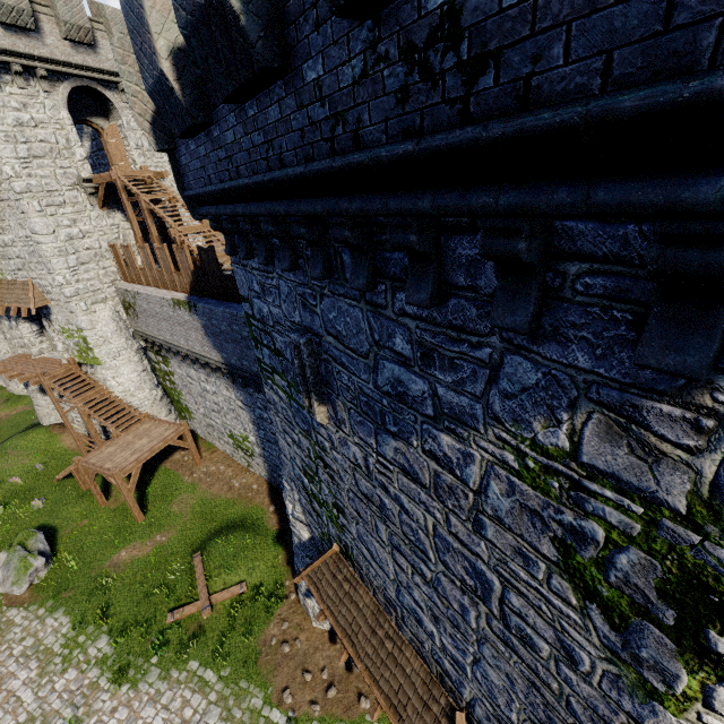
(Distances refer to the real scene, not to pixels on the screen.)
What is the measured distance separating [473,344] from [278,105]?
10.3ft

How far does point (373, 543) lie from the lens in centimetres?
730

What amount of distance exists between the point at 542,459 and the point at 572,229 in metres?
1.91

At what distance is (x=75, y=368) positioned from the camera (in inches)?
846

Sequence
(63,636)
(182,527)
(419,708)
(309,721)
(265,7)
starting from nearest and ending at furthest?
(265,7) < (419,708) < (309,721) < (63,636) < (182,527)

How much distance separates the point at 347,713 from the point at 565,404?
1327 cm

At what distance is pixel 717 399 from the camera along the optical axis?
6.65ft

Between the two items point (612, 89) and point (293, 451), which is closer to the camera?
point (612, 89)

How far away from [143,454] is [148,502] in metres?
3.20

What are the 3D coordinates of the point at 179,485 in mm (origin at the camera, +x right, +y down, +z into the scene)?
(-10062, 6822, 19938)

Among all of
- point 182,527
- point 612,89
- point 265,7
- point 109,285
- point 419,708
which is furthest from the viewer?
point 109,285

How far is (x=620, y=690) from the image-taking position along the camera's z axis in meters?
3.34

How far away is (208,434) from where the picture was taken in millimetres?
22406

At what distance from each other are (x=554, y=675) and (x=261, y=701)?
1158 centimetres

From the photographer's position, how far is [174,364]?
21.1 meters

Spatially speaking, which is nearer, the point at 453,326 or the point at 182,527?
the point at 453,326

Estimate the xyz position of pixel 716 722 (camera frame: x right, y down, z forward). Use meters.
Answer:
(2.71, 2.75, 2.77)

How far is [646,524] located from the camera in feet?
8.54

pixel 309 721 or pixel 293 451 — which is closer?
pixel 293 451

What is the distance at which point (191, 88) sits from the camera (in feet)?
16.5

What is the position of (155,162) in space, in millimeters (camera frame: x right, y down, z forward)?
(-12689, -12272, 22250)

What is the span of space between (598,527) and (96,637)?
60.2 feet

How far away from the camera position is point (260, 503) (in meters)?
18.5
